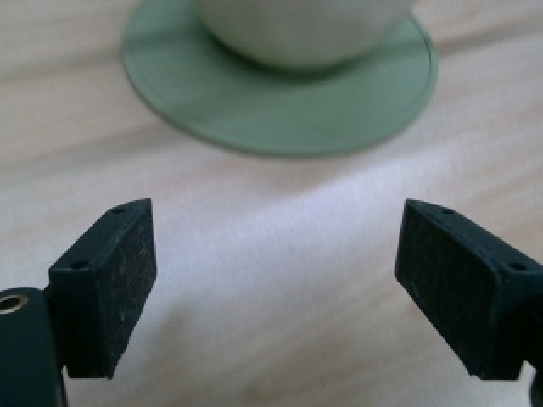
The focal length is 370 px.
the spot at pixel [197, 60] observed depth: 17.4 cm
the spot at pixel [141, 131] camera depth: 15.2 cm
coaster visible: Y
